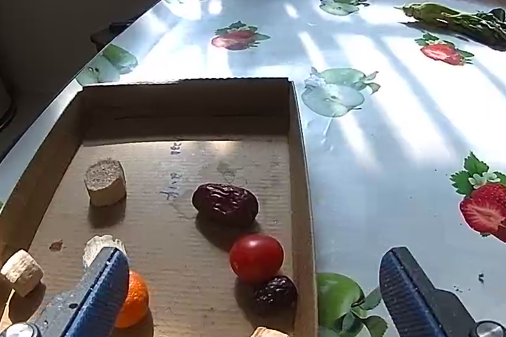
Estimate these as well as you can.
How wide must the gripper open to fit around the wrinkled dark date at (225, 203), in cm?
3.0 cm
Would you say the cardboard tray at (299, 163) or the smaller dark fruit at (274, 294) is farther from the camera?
the cardboard tray
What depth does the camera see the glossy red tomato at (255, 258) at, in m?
0.215 m
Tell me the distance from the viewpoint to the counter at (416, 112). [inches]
13.9 in
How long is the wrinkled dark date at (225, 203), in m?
0.046 m
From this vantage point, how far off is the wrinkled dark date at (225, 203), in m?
0.251 m
